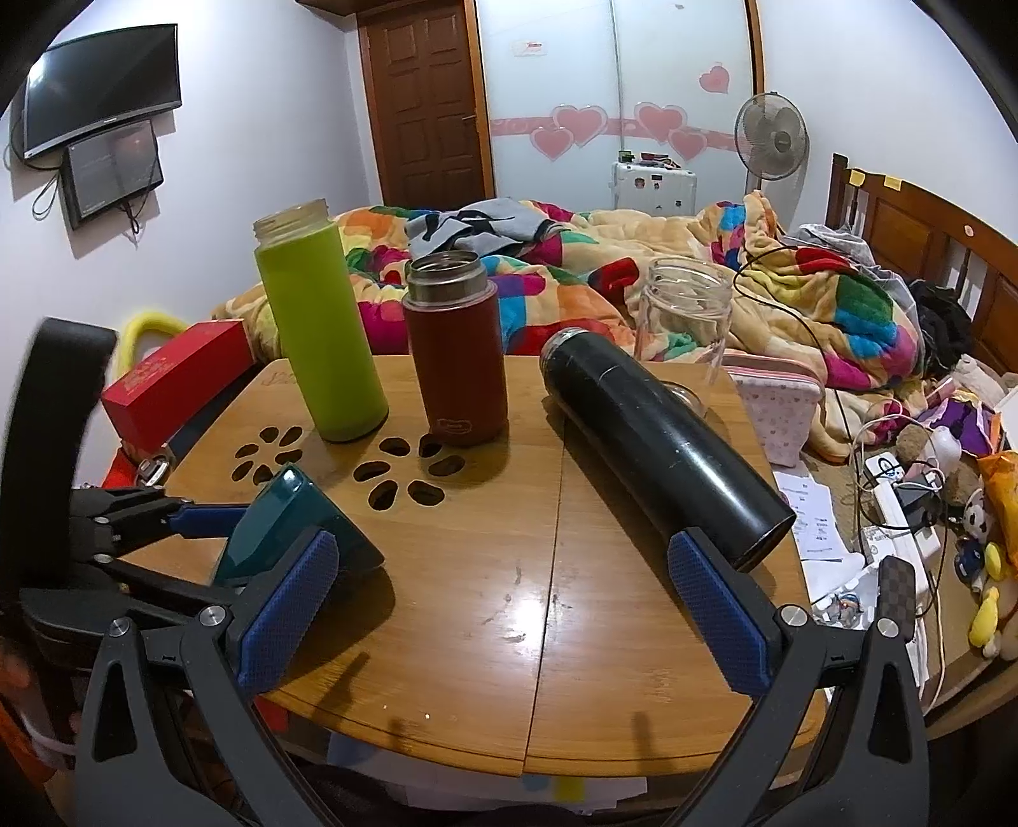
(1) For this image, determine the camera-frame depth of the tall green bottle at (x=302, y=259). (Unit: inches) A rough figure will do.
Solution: 8 inches.
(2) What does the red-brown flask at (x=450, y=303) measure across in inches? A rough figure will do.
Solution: 2 inches.
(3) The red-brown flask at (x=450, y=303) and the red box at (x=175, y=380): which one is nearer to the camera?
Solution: The red-brown flask.
